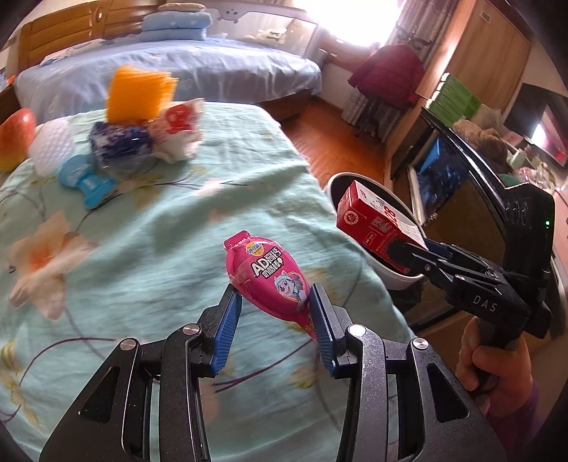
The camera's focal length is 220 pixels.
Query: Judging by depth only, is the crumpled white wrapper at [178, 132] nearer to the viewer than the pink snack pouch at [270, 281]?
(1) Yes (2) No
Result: (2)
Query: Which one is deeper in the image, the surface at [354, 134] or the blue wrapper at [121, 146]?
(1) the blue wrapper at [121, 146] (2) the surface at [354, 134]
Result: (2)
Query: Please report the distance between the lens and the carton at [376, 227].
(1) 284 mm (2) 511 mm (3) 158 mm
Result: (3)
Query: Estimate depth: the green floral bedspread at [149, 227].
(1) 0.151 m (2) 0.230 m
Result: (1)
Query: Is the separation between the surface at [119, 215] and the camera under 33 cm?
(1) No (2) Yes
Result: (2)
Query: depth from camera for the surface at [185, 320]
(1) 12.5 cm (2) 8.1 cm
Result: (1)
